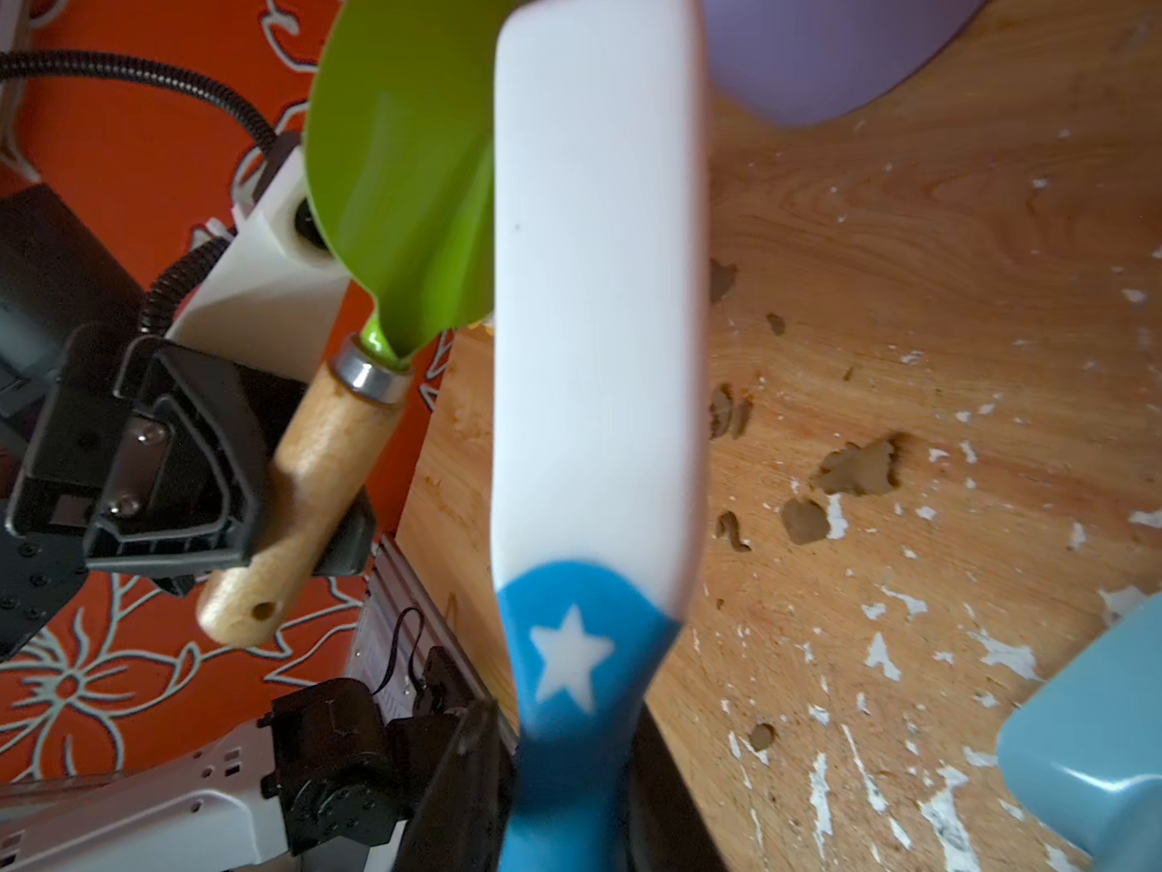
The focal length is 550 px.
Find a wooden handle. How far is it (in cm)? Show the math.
Pixel: (337, 434)
Endpoints: (223, 643), (357, 397)
Span in pixels = sqrt((357 - 223)^2 + (643 - 397)^2) = 280 px
Real span: about 7.4 cm
Distance = focal length * real span / span in pixels = 550 * 7.4 / 280 = 14.5 cm
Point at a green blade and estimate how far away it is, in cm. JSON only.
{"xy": [397, 139], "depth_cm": 11.5}
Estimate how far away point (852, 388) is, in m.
0.261
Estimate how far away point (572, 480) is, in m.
0.070
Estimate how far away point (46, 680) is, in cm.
54.8
